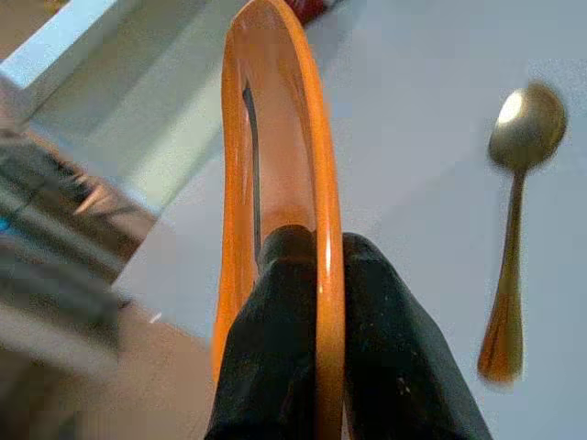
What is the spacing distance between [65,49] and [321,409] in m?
0.62

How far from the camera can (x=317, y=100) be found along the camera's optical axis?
7.7 cm

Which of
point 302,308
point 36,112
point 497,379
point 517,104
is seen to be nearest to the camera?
point 302,308

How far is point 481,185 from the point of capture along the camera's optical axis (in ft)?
0.80

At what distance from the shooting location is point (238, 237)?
0.729ft

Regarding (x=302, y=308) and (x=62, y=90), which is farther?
(x=62, y=90)

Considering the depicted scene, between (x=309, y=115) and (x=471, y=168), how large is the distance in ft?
0.73

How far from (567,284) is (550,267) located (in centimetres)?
1.2

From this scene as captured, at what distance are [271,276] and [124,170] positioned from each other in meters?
0.72

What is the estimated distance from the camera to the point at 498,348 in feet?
0.58

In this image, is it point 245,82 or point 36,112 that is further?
point 36,112

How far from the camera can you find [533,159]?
0.23 meters

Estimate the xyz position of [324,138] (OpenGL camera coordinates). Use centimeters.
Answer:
(0.6, 1.5, -7.4)

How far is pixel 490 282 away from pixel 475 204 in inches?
2.35

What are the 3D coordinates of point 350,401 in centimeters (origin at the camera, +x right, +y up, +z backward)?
(0.9, -3.1, -6.1)

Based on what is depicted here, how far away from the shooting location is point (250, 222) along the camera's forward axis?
0.20 meters

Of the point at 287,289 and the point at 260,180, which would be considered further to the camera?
the point at 260,180

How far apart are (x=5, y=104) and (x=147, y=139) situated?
23.2 centimetres

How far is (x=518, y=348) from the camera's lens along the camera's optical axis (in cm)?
17.1

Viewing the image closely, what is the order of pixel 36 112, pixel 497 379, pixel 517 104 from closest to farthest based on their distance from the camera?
pixel 497 379
pixel 517 104
pixel 36 112

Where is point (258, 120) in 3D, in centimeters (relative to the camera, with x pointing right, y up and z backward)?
(-1.6, 4.4, -17.0)

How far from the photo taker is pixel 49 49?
0.51 m

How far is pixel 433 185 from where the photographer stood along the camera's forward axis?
0.917 ft
